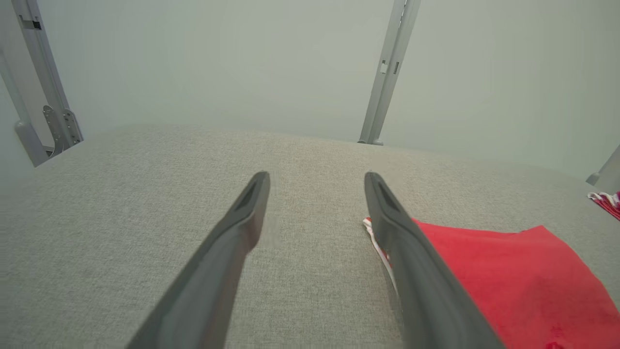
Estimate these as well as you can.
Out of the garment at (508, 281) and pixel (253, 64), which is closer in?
The garment at (508, 281).
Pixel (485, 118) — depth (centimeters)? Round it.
Around 80 centimeters.
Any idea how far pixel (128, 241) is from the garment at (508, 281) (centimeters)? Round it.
Around 34 centimeters.
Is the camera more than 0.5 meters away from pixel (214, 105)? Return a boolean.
True
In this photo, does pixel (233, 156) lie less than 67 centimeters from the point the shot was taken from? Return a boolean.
True
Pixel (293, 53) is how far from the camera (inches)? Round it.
Around 27 inches.
